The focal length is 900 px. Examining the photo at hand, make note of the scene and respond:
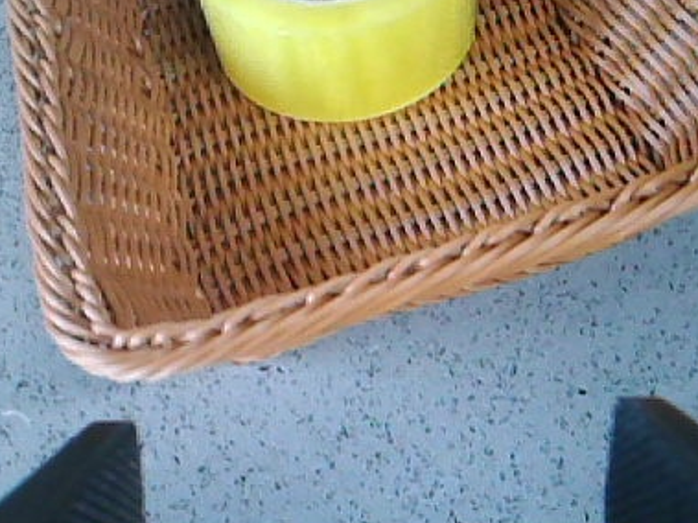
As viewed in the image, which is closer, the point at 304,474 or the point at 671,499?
the point at 671,499

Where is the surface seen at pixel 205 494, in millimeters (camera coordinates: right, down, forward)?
(-46, 74, 295)

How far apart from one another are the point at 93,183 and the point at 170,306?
0.049 meters

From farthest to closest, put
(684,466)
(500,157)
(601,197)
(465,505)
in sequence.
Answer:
(500,157) > (465,505) > (601,197) > (684,466)

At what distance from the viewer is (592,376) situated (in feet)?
0.973

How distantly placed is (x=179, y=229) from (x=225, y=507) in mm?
100

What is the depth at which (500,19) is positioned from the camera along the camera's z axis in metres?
0.373

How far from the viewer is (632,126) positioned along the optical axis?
33.3 cm

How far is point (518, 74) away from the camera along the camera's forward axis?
354 millimetres

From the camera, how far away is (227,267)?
1.066 ft

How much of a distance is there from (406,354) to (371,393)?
0.059 feet

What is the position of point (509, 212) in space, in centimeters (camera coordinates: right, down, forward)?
(5.7, -1.7, 32.0)

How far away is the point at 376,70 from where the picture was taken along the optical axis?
332 mm

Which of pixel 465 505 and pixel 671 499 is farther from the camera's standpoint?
pixel 465 505

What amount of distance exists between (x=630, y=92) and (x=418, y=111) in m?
0.081

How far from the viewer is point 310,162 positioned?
1.141 ft

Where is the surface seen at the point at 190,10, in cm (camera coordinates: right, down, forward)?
(-6.9, -11.0, 39.8)

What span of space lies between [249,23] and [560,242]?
0.473 feet

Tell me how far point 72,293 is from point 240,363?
0.074m

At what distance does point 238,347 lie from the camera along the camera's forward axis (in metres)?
0.244

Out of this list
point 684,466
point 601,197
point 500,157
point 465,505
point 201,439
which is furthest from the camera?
point 500,157

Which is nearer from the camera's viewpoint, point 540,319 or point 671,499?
point 671,499

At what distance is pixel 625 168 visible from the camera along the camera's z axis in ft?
1.059
